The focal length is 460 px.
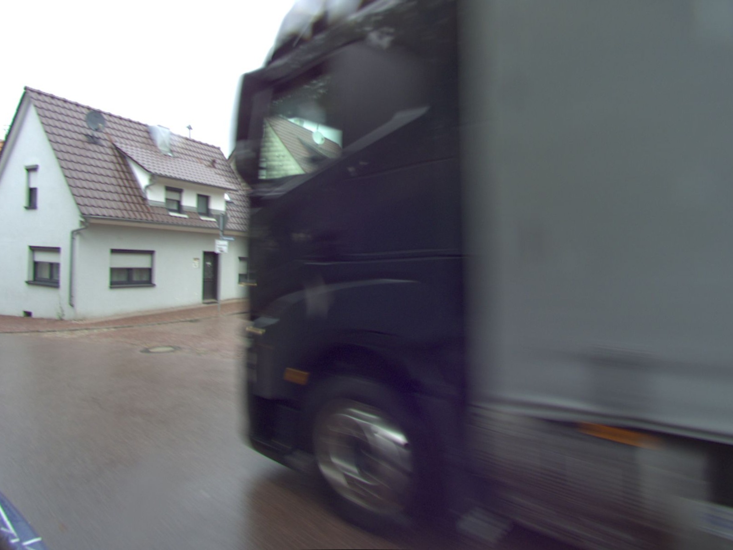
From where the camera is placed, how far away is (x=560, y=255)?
185cm

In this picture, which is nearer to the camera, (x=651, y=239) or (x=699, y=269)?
(x=699, y=269)

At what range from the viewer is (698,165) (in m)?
1.50

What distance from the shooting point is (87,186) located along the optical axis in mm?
13837

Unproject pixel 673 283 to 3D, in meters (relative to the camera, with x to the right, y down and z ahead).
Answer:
(1.04, 0.03, 1.56)

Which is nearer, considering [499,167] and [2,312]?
[499,167]

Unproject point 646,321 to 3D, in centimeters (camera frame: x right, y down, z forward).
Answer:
(98, 16, 162)

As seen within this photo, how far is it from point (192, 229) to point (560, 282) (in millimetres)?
16802

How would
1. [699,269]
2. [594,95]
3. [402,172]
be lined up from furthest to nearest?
[402,172]
[594,95]
[699,269]

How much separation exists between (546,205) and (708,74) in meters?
0.64

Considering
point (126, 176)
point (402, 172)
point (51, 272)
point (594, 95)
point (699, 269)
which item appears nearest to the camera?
point (699, 269)

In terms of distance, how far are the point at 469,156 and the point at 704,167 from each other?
891 millimetres

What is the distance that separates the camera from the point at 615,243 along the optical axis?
5.98ft

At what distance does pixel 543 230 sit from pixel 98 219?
47.5ft

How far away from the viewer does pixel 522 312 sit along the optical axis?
197 centimetres

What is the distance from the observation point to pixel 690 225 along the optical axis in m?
1.55

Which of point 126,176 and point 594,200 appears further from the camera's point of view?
point 126,176

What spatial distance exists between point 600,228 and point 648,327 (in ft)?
1.40

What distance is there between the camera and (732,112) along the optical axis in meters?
1.44

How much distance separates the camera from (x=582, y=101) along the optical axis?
6.09 feet

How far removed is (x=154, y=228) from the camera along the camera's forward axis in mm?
15506

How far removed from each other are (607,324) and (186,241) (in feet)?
56.0

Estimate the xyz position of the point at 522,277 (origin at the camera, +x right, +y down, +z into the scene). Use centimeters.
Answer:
(66, 1, 195)
